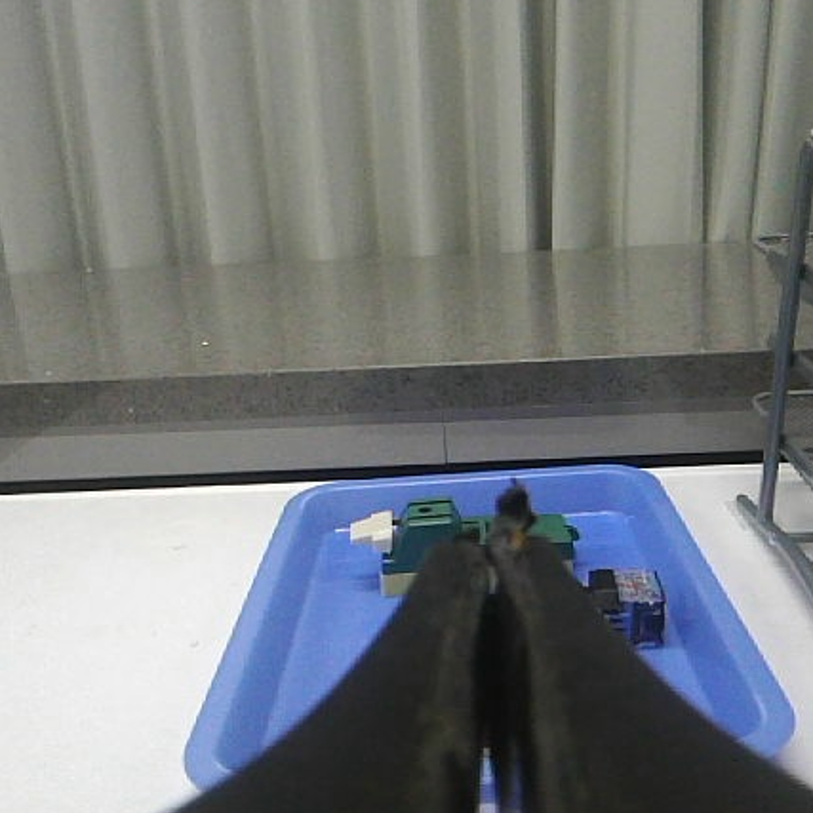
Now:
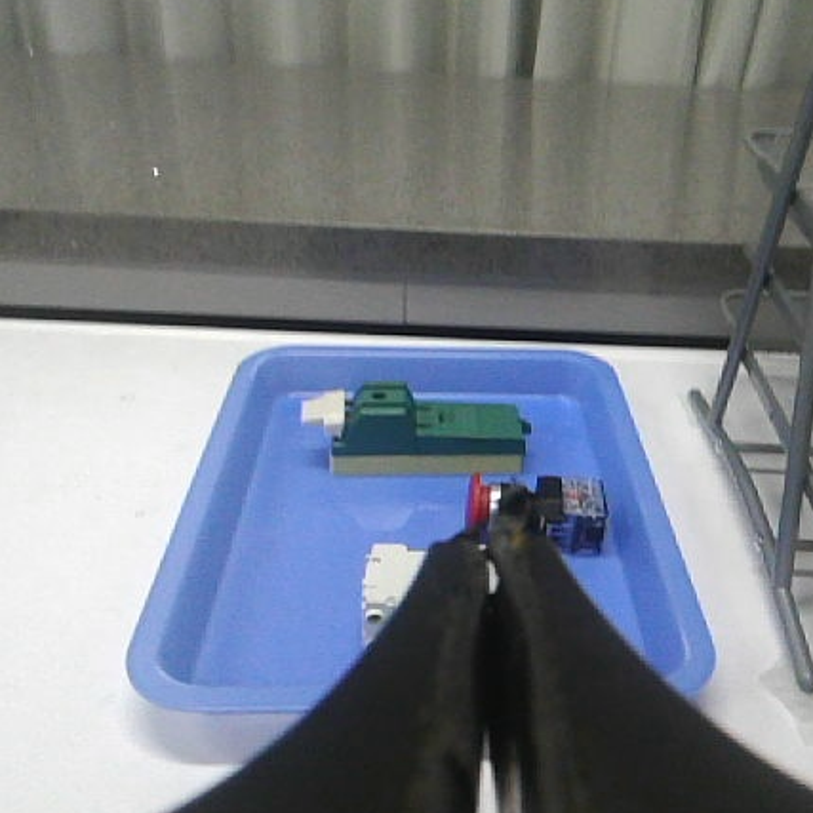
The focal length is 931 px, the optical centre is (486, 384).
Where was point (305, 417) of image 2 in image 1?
[354, 537]
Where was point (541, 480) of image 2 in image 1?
[593, 574]
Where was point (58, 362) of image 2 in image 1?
[113, 522]
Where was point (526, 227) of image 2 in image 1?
[556, 355]
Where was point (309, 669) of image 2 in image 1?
hidden
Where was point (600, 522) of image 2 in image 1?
[659, 609]
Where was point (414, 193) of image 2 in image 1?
[446, 339]
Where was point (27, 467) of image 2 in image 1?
[83, 612]
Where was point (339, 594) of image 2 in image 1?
hidden
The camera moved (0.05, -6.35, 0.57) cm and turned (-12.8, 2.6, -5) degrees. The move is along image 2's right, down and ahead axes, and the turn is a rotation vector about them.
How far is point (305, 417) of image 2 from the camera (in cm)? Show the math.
Same point in image 1: (354, 537)
Lens distortion: small
Without the rotation = (354, 537) rotated by (12.8, -2.6, 5) degrees = (308, 314)
Disparity in y = 314 - 417 = -103 px
Pixels from centre = 314 - 384 = -70 px
Depth = (focal length · move down - pixels from centre · move ahead) / disparity = (931 · (-6.35) - (-70) · 0.57) / (-103) = (-5911.85 - (-39.9)) / (-103) = -5871.95 / (-103) = 57.0 cm
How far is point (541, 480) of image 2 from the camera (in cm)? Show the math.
Same point in image 1: (593, 574)
Lens distortion: small
Without the rotation = (593, 574) rotated by (12.8, -2.6, 5) degrees = (541, 370)
Disparity in y = 370 - 480 = -110 px
Pixels from centre = 370 - 384 = -14 px
Depth = (focal length · move down - pixels from centre · move ahead) / disparity = (931 · (-6.35) - (-14) · 0.57) / (-110) = (-5911.85 - (-7.98)) / (-110) = -5903.87 / (-110) = 53.7 cm
